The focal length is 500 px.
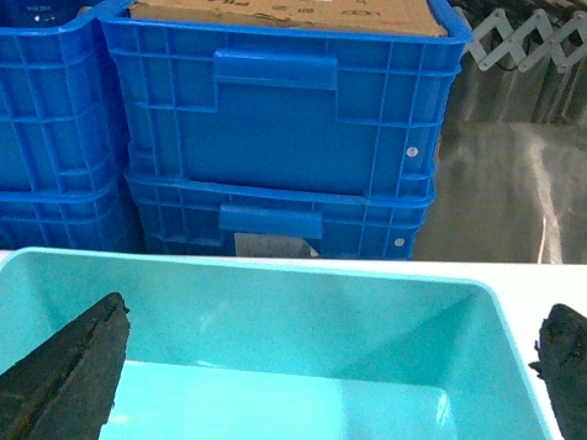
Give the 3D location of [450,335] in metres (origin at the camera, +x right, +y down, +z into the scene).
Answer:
(0.105, 0.078, 0.335)

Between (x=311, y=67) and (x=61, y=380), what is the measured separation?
362 millimetres

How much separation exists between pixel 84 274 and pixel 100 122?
184 millimetres

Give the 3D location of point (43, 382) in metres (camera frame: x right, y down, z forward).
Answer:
(-0.037, 0.024, 0.073)

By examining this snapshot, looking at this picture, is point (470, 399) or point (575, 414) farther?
point (470, 399)

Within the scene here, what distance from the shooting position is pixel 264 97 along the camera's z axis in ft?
1.421

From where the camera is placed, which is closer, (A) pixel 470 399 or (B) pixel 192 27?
(A) pixel 470 399

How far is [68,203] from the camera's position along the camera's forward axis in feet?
1.510

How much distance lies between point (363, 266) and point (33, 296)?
0.280 metres

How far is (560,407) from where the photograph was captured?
98mm

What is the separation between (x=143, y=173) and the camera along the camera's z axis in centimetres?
49.3

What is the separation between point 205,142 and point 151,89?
0.224 ft

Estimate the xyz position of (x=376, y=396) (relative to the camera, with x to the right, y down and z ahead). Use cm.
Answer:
(5.9, 12.6, 35.7)

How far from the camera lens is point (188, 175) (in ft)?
1.609

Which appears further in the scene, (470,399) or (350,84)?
(350,84)

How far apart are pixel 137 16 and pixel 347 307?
311 mm

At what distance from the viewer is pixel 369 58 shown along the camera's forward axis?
406mm

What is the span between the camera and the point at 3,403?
69 mm

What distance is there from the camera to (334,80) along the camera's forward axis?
40.6 centimetres

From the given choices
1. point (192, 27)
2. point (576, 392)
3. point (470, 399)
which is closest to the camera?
point (576, 392)

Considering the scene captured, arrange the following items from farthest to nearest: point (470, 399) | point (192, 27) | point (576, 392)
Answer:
point (192, 27) → point (470, 399) → point (576, 392)

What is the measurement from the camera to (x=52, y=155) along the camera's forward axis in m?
0.437

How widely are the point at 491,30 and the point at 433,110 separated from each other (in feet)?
2.802
